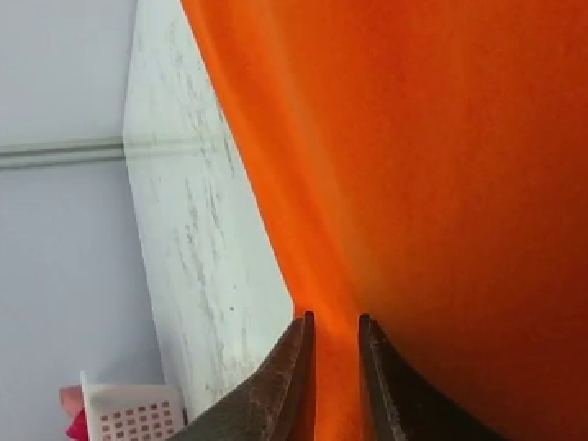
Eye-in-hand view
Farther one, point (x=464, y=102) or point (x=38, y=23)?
I'd go with point (x=38, y=23).
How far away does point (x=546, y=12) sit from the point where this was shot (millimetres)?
Approximately 106 mm.
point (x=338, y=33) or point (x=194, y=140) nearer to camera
Point (x=338, y=33) is in front.
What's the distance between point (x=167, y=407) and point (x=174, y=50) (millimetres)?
roughly 412 mm
